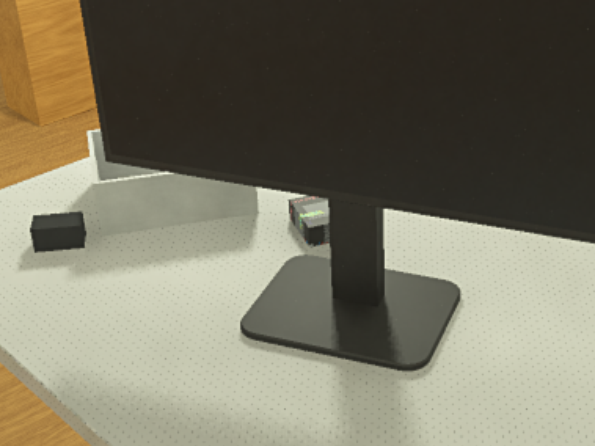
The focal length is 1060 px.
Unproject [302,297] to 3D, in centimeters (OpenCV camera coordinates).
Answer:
(0.6, 8.6, 121.7)

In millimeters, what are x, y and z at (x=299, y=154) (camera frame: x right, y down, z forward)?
(2, -72, 1120)

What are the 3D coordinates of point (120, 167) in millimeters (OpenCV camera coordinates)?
(-244, -77, 1498)

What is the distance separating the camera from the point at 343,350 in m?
1.127

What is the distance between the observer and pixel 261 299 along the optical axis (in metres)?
1.219

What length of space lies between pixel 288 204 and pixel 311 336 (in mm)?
309

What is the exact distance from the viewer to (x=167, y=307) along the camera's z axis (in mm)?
1233

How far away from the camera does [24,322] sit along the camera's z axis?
1.221m

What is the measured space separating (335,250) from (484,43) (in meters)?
0.312

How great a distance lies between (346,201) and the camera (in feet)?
3.696

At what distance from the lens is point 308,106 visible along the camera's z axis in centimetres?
108.6

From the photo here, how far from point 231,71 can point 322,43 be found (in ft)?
0.364

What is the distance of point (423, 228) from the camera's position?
53.29 inches

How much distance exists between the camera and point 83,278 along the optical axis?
1.293 metres

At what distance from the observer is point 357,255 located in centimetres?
116.8

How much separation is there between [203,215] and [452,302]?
371 mm
